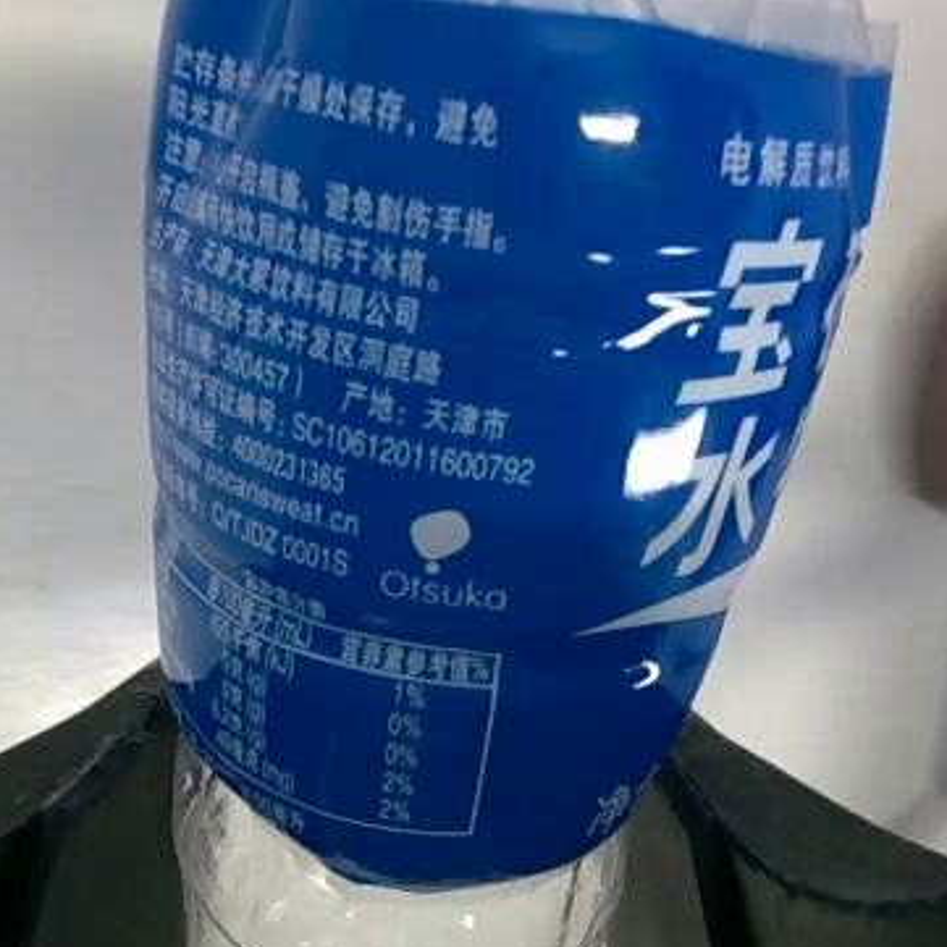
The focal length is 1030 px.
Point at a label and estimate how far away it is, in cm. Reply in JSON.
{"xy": [499, 274], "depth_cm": 6.9}
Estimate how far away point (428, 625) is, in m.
0.080
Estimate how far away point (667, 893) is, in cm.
9.1
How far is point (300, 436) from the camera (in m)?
0.077
